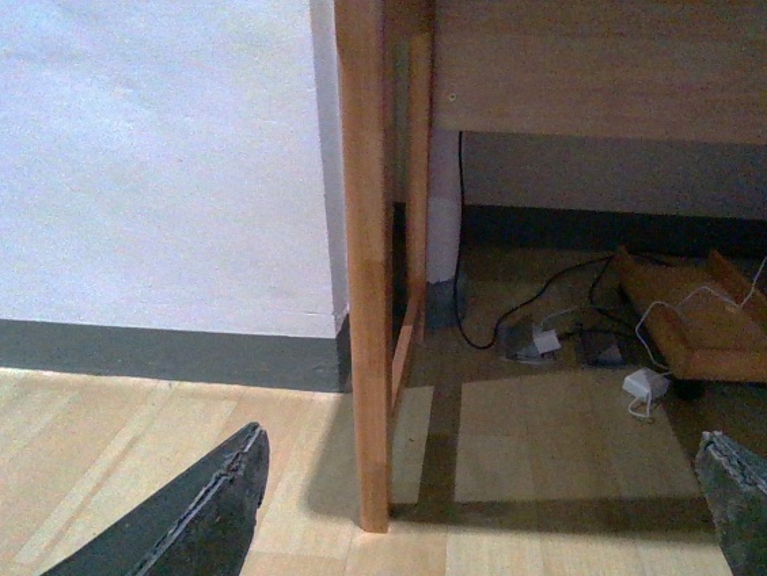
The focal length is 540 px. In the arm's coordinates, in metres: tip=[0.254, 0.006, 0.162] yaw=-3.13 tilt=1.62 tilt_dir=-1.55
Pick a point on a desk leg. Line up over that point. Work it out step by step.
Desk leg: at (363, 272)
Going straight down, the gripper lands: below the image
Error right in the image ~ -0.069 m
Error up in the image ~ 0.374 m
Image right, in the arm's axes = (cos(yaw), sin(yaw)) = (cos(-3.13), sin(-3.13)) = (-1.000, -0.012)
Image up, in the arm's axes = (-sin(yaw), cos(yaw)) = (0.012, -1.000)
Move = error right * image right + error up * image up = -0.069 * (-1.000, -0.012) + 0.374 * (0.012, -1.000) = (0.073, -0.373) m
New position = tip + move = (0.254, 0.006) + (0.073, -0.373) = (0.327, -0.367) m
Distance to move = sqrt(0.073**2 + (-0.373)**2) = 0.380 m
Lined up before the move (within 0.02 m)? 0.380 >= 0.02, so no
